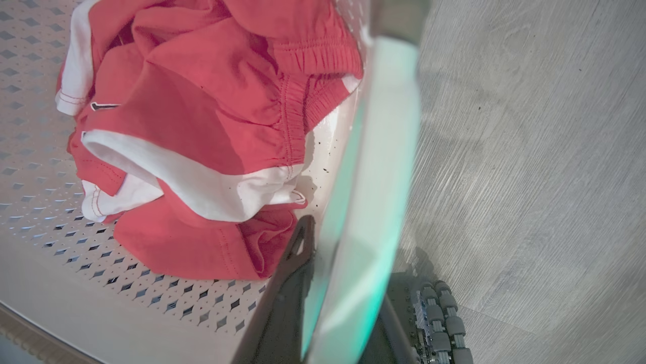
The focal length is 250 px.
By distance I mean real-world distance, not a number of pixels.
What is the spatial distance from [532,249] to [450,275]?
126 mm

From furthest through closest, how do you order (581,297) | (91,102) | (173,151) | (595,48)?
(581,297)
(595,48)
(91,102)
(173,151)

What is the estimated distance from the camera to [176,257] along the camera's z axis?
0.157 metres

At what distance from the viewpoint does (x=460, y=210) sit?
380mm

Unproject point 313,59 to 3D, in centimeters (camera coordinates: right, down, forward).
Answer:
(-0.5, -7.0, 14.5)

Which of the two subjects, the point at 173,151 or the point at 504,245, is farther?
the point at 504,245

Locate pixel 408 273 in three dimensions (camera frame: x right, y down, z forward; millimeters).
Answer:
(144, 156, 411)

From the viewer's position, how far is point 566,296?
373mm

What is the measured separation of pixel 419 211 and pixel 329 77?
0.300 meters

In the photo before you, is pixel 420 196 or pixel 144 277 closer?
pixel 144 277

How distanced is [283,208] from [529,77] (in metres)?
0.382

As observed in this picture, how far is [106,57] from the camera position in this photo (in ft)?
0.521

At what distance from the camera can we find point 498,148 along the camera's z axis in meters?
0.355

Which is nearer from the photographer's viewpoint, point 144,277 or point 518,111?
point 144,277

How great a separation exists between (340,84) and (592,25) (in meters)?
0.400

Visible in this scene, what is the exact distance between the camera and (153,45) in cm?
15.4

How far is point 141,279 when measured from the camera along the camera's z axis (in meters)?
0.163

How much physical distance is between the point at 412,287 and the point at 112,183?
1.320 feet

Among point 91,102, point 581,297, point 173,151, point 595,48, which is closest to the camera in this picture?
point 173,151

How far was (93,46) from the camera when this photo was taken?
0.519 feet

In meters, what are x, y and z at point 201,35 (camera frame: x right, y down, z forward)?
(-0.070, -0.084, 0.144)

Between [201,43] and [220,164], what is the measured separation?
2.81 inches

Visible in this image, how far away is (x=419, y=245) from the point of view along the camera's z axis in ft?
1.309
